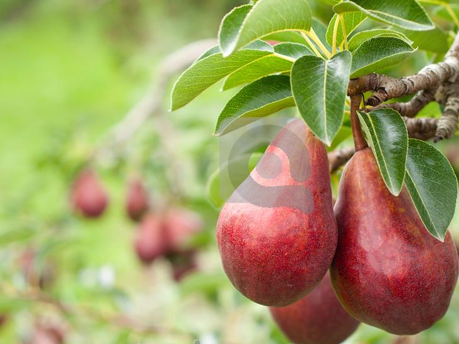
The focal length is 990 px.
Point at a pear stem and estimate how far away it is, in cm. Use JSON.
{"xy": [356, 123], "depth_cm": 55.8}
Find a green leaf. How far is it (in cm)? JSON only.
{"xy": [431, 186], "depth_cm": 53.8}
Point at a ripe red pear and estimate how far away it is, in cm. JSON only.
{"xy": [280, 221], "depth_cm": 53.1}
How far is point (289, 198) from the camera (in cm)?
54.0
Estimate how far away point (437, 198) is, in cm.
53.4
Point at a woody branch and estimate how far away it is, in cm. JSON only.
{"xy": [441, 72], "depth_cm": 56.6}
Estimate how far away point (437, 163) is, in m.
0.541
